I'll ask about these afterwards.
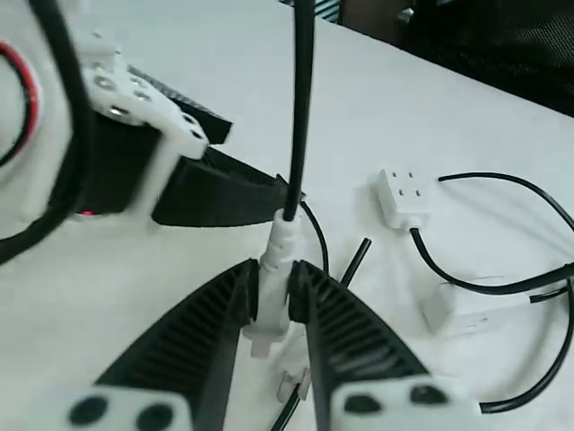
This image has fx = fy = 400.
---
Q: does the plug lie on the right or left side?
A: Right
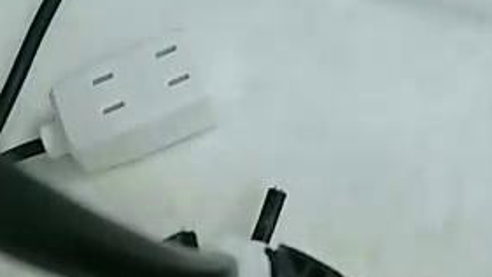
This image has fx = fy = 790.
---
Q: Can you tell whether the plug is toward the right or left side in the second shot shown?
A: Left
